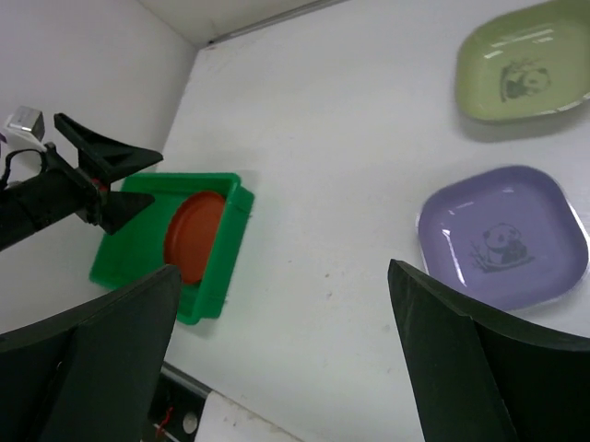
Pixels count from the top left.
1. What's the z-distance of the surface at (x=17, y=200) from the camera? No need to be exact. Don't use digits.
Thirty-eight centimetres
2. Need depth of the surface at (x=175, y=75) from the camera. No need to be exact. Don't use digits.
Ninety-three centimetres
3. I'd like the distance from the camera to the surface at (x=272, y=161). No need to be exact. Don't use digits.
Sixty-three centimetres
